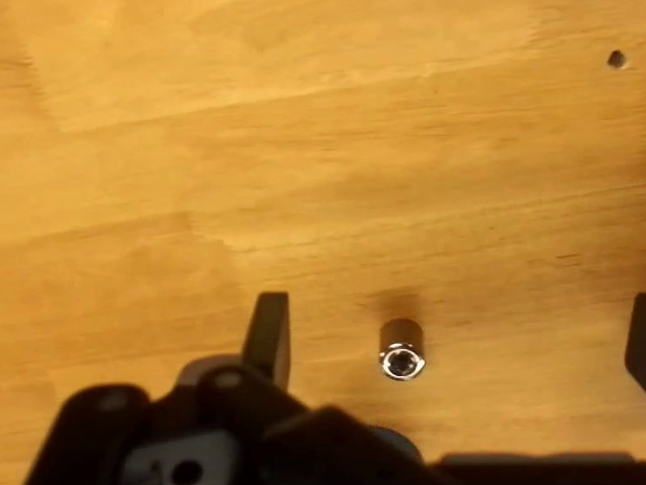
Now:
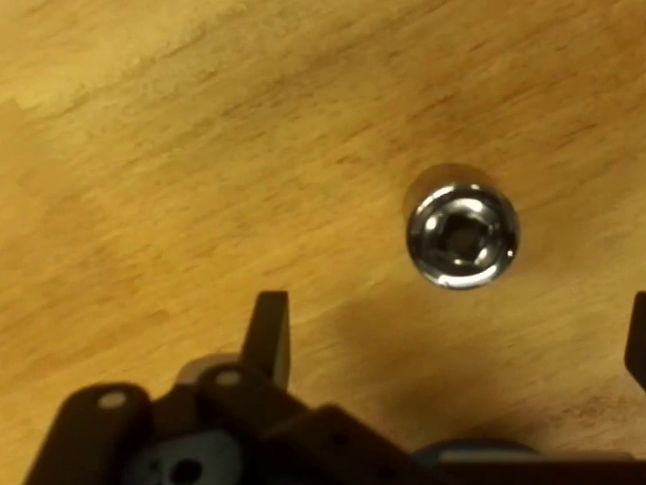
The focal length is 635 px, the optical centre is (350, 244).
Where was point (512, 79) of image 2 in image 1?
[442, 296]
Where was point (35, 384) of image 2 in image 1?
[185, 354]
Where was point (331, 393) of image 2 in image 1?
[324, 393]
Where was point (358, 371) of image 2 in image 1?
[340, 387]
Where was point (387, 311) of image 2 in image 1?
[360, 367]
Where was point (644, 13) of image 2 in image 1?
[501, 289]
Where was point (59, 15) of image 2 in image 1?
[256, 215]
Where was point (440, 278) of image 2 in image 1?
[388, 373]
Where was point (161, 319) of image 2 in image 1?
hidden
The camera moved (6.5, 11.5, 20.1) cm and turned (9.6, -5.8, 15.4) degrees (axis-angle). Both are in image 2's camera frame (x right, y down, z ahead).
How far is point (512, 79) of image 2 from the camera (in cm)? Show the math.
Same point in image 1: (442, 296)
Lens distortion: small
Without the rotation = (442, 296) rotated by (-9.6, 5.8, -15.4) degrees = (537, 370)
Shift in y = 370 - 79 = 291 px
Pixels from centre = 370 - 244 = 126 px
Depth = (focal length · move down - pixels from centre · move ahead) / shift = (635 · 11.5 - 126 · 20.1) / 291 = (7302.5 - 2532.6) / 291 = 4769.9 / 291 = 16.4 cm
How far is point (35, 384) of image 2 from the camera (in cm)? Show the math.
Same point in image 1: (185, 354)
Lens distortion: small
Without the rotation = (185, 354) rotated by (-9.6, 5.8, -15.4) degrees = (295, 497)
Shift in x = 295 - 35 = 260 px
Pixels from centre = 295 - 350 = -55 px
Depth = (focal length · move right - pixels from centre · move ahead) / shift = (635 · 6.5 - (-55) · 20.1) / 260 = (4127.5 - (-1105.5)) / 260 = 5233 / 260 = 20.1 cm
